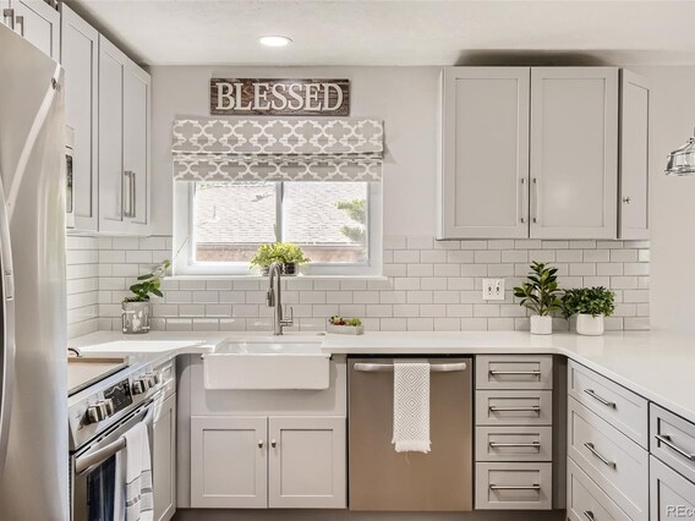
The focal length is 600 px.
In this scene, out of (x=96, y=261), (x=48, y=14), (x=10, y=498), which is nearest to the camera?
(x=10, y=498)

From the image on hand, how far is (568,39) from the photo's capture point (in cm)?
290

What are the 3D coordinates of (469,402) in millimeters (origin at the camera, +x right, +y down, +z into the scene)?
(563, 659, 2768)

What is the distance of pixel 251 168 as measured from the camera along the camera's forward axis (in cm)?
331

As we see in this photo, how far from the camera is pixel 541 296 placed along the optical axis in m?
3.17

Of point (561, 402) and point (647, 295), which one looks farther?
point (647, 295)

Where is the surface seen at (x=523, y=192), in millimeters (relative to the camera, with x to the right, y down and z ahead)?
(887, -343, 3022)

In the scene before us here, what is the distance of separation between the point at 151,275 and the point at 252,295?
0.56 meters

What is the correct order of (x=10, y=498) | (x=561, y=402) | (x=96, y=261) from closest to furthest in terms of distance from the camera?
1. (x=10, y=498)
2. (x=561, y=402)
3. (x=96, y=261)

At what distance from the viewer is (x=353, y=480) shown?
2789 mm

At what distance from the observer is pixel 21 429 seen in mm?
1140

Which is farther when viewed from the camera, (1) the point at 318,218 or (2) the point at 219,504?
(1) the point at 318,218

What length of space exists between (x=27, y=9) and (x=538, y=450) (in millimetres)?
2711

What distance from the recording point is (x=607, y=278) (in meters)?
3.32

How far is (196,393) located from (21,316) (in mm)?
1763

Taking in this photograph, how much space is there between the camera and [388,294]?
3.34 metres

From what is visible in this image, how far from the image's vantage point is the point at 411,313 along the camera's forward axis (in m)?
3.34

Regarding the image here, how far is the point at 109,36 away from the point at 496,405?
2.53m

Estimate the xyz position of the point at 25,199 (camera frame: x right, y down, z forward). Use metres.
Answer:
(-0.62, -0.12, 1.15)

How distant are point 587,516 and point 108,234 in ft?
8.07

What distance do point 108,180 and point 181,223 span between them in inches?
28.3

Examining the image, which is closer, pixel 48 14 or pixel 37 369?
pixel 37 369

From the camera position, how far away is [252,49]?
3.06 metres
